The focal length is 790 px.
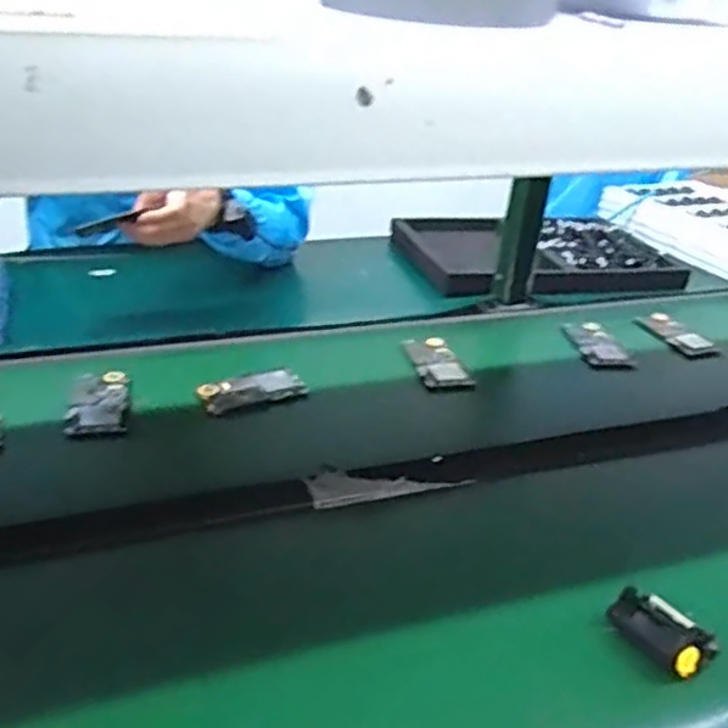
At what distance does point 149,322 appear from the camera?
122.8cm

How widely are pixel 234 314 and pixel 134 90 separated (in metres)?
1.01

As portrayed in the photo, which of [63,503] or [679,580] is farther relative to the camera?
[63,503]

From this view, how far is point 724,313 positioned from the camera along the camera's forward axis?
123.2 centimetres

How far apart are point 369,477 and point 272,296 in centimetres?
54.8

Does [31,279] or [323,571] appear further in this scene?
[31,279]

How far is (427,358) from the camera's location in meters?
1.03

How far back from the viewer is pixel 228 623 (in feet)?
2.36

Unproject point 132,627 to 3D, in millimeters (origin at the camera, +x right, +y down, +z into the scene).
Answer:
(-203, 231, 689)

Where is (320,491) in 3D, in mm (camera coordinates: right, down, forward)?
(-42, 124, 772)

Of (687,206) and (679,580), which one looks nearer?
(679,580)

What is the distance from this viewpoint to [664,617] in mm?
655

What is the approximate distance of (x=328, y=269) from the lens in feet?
4.42

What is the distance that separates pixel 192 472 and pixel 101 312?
1.433ft

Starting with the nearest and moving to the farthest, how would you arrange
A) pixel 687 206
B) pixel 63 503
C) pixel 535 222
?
pixel 63 503 → pixel 535 222 → pixel 687 206

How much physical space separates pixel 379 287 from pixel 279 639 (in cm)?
75.4

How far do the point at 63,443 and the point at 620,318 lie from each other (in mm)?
801

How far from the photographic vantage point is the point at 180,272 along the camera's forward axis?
4.080 feet

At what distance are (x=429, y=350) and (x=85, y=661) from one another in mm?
564

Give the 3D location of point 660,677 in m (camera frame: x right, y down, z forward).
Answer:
(0.232, 0.245, 0.630)

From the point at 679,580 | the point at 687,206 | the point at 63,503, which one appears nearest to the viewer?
the point at 679,580

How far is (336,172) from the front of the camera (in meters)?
0.28

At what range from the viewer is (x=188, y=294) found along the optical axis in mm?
1245
